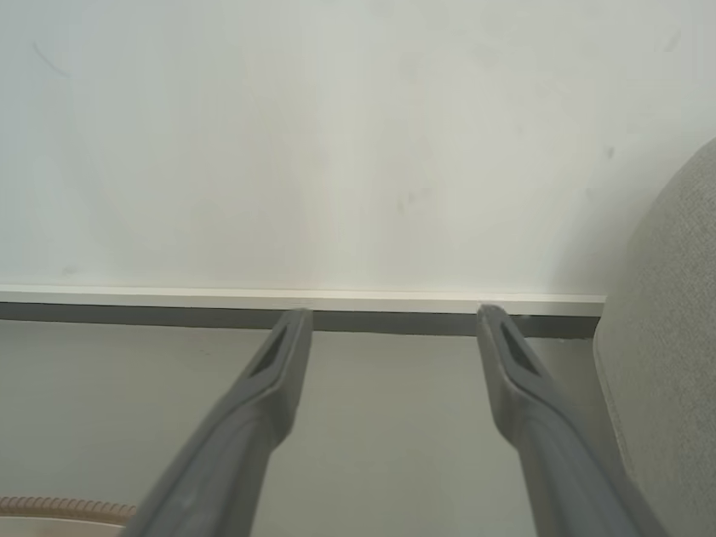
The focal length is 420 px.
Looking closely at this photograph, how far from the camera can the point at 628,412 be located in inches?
11.83

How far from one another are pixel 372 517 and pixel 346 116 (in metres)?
0.380

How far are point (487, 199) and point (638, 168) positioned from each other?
0.143 m

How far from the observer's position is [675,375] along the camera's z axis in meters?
0.229

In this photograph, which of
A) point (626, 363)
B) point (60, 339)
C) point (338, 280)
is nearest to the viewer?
point (626, 363)

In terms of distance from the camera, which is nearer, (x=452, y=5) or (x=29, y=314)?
(x=452, y=5)

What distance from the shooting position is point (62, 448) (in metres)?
0.539

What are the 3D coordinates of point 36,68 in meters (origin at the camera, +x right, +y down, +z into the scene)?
(-0.315, -0.197, 0.440)

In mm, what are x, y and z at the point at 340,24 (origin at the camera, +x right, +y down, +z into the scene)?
(-14, -204, 353)

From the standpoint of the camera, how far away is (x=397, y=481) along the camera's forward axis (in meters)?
0.413

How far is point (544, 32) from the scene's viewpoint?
0.320 m

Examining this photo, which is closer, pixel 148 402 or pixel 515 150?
pixel 515 150

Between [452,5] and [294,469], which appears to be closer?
[452,5]

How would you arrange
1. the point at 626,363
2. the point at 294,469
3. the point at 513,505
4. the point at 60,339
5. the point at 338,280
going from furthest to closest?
1. the point at 60,339
2. the point at 338,280
3. the point at 294,469
4. the point at 513,505
5. the point at 626,363

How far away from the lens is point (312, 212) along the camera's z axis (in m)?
0.478

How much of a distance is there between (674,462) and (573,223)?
0.832 ft

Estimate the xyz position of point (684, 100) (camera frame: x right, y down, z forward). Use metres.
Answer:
(0.275, -0.143, 0.321)

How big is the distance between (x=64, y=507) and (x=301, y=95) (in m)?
0.378

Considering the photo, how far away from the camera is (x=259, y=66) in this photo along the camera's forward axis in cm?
39.1

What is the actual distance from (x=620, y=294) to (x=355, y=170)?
27.6 centimetres

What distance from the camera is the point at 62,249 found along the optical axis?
0.597 metres

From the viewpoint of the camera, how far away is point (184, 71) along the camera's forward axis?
40.9cm

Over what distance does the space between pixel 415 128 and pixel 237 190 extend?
0.211 m
